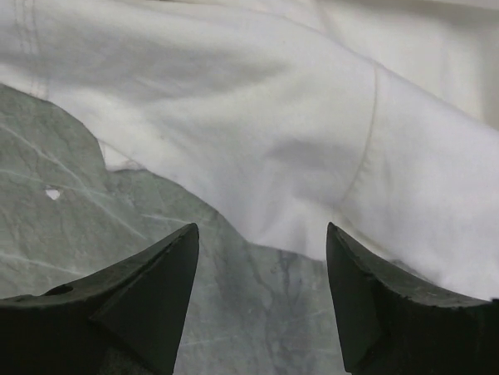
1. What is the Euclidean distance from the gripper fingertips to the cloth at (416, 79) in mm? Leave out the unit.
122
